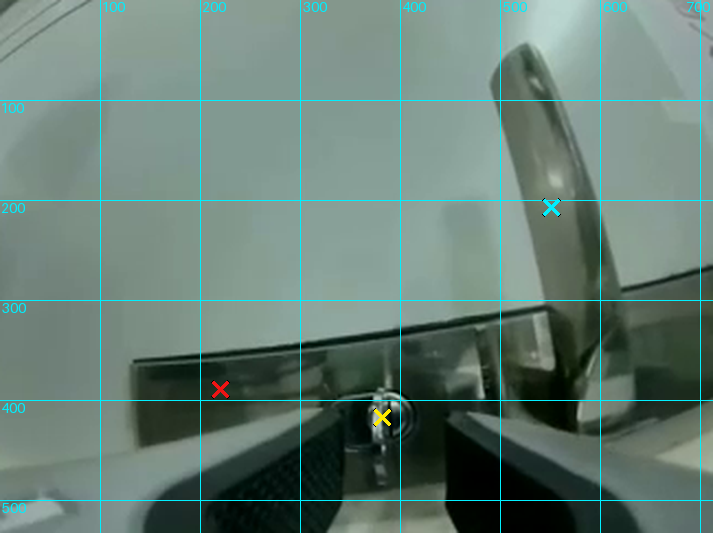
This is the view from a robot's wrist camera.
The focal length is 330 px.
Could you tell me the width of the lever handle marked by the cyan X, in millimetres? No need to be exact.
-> 23 mm
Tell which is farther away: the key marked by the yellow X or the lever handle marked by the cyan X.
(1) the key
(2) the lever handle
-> (1) the key
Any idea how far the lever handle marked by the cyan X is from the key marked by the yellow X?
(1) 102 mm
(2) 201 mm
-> (1) 102 mm
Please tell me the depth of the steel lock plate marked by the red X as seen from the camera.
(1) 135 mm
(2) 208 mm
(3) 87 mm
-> (1) 135 mm
